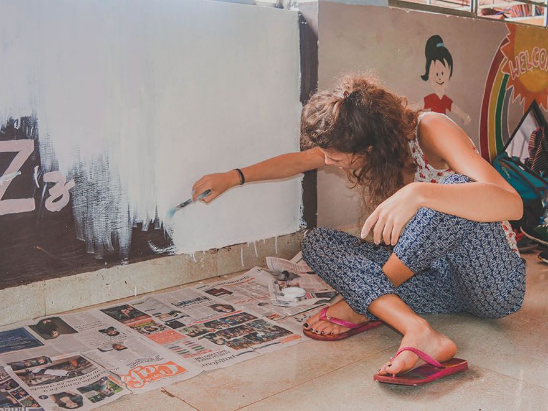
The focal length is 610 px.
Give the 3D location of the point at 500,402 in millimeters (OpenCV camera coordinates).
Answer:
(573, 499, 1563)

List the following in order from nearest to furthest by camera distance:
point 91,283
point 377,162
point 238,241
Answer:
point 377,162
point 91,283
point 238,241

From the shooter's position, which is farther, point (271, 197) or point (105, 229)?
point (271, 197)

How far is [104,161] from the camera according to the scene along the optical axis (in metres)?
2.23

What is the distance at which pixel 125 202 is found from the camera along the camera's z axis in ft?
7.59

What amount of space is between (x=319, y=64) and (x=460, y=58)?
1.26 meters

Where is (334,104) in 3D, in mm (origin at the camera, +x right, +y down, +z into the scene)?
(172, -288, 1755)

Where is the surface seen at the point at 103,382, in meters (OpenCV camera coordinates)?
(-0.47, 0.48, 1.67)

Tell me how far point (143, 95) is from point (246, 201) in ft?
2.30

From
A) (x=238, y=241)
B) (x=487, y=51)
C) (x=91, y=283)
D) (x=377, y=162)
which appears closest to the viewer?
(x=377, y=162)

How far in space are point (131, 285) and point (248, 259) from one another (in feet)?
1.96

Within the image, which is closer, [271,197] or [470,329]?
[470,329]

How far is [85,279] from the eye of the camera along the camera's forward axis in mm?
2238

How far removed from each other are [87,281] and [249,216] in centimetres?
81

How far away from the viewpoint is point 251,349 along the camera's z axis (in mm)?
1901

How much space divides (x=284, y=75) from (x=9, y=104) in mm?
1243

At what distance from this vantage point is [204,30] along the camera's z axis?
2452 mm

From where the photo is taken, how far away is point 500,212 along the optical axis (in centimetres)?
161

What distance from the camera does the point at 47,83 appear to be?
205 cm

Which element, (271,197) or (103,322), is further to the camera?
(271,197)

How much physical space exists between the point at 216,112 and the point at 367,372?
128cm

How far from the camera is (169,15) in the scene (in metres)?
2.33

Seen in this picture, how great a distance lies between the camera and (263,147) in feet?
9.05
